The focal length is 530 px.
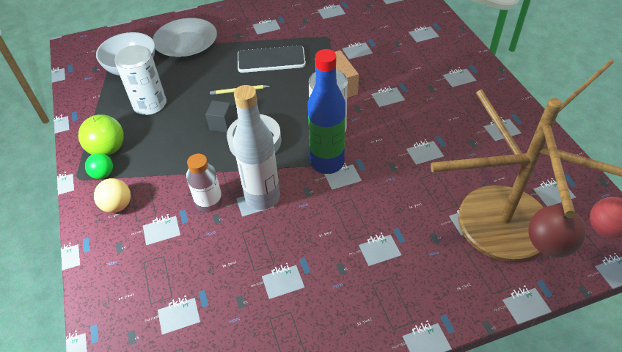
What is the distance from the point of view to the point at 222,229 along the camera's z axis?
863mm

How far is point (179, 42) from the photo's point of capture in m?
1.179

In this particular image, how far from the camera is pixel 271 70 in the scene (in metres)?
1.113

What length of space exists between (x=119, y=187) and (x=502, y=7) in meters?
1.588

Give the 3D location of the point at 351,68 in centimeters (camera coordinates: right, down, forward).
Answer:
(7.8, -20.7, 102.8)

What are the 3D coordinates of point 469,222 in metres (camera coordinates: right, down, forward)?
(0.248, 0.073, 0.839)

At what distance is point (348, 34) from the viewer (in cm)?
118.7

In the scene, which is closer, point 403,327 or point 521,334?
point 403,327

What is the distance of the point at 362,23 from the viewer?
1.209m

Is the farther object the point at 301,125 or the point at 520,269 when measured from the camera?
the point at 301,125

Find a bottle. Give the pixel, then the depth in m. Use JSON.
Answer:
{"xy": [254, 152], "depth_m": 0.779}

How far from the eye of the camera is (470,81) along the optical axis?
1073mm

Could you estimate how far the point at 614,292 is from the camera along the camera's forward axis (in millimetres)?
783

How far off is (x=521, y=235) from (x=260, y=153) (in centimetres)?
41.9

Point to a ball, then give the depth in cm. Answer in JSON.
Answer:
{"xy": [98, 166], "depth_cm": 90.8}

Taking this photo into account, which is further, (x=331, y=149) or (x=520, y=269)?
(x=331, y=149)

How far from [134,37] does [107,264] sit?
541 millimetres

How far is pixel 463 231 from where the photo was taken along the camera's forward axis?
83.5 centimetres

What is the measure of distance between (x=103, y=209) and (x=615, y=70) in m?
2.308
